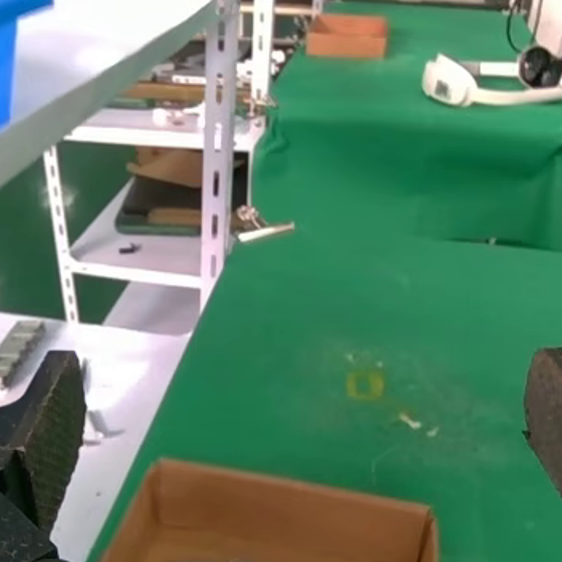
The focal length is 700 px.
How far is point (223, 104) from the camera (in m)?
0.665
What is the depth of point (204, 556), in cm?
44.5
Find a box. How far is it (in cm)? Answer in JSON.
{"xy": [345, 36], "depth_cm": 153.8}
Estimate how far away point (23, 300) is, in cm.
206.6
